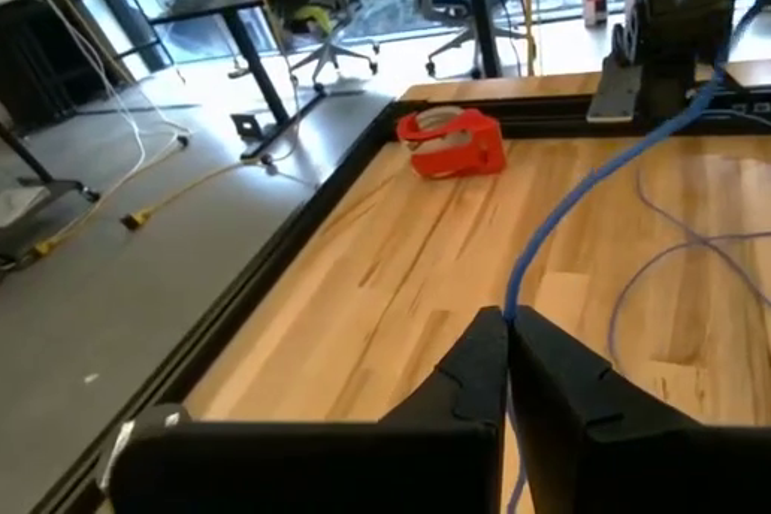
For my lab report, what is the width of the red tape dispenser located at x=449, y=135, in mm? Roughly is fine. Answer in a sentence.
To grasp the red tape dispenser located at x=449, y=135, the gripper must open about 108 mm.

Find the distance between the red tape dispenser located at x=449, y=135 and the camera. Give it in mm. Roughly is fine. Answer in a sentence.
The distance between the lens and the red tape dispenser located at x=449, y=135 is 544 mm.

